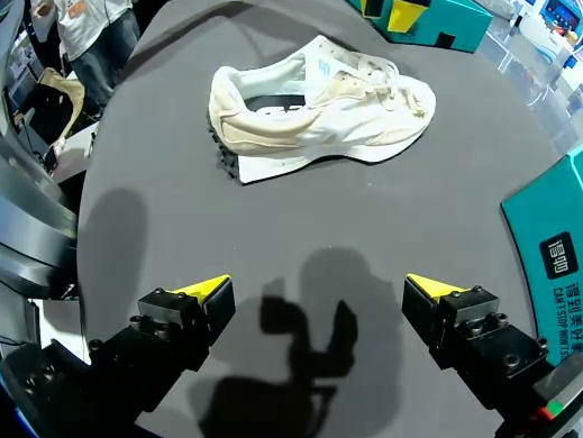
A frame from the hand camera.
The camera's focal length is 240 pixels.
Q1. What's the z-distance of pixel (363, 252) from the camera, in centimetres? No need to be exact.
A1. 24

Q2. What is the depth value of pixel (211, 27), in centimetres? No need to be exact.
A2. 41

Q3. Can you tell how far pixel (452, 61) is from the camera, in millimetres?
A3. 363

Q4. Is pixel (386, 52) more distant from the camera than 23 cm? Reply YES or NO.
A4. YES

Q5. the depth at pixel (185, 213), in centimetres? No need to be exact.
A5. 26

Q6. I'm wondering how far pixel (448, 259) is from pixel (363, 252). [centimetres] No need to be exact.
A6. 11

